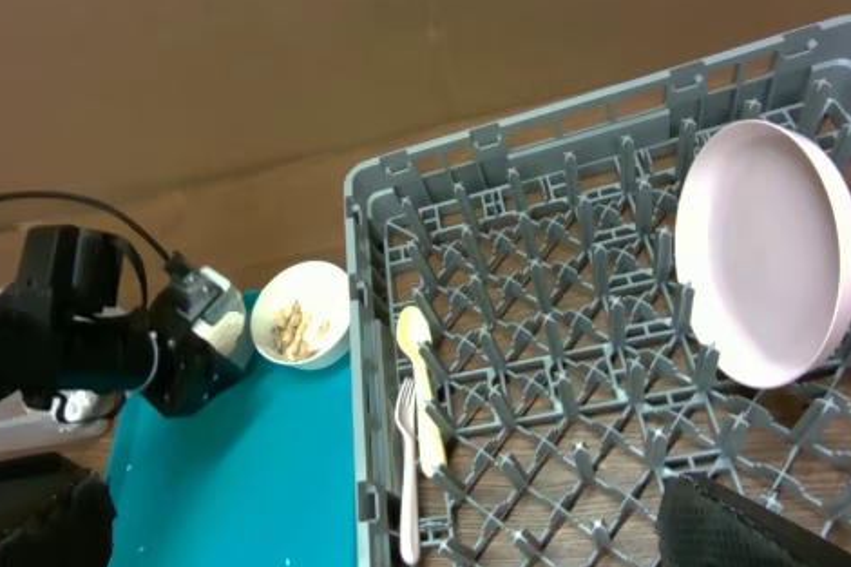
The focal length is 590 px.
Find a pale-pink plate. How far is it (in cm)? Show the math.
Location: (766, 245)
Edge pixels: (762, 121), (775, 387)
Apparent size = sqrt((775 - 762)^2 + (387 - 121)^2) = 266 px
Real size ≈ 17.8 cm
Distance = focal length * real size / apparent size = 590 * 17.8 / 266 = 39.5 cm
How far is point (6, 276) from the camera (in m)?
0.918
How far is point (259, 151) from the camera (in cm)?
81.7
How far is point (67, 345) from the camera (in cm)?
42.9
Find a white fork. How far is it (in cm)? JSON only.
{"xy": [408, 480], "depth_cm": 49.9}
